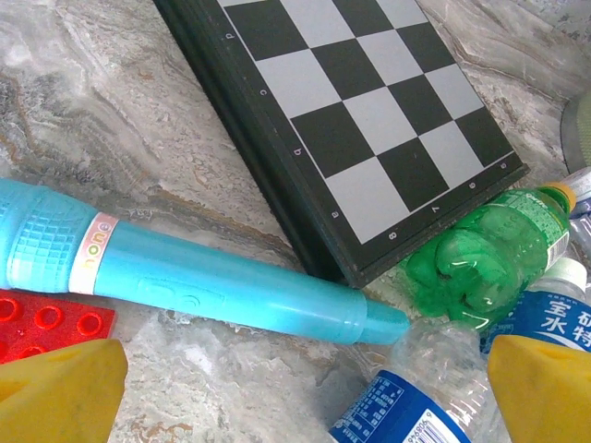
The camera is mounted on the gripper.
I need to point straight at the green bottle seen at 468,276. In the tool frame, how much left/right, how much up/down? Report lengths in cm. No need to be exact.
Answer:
9 cm right, 4 cm down
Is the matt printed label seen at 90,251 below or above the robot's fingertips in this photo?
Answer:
above
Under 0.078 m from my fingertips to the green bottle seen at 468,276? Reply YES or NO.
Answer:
NO
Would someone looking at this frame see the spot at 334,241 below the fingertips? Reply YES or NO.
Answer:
NO
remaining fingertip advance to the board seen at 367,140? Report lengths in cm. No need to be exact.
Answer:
15 cm
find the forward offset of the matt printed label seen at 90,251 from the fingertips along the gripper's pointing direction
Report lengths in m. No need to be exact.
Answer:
0.06 m
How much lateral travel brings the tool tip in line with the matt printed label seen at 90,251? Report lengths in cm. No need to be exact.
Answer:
9 cm left
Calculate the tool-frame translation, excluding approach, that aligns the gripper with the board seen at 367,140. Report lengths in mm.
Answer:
38 mm right, 22 mm up
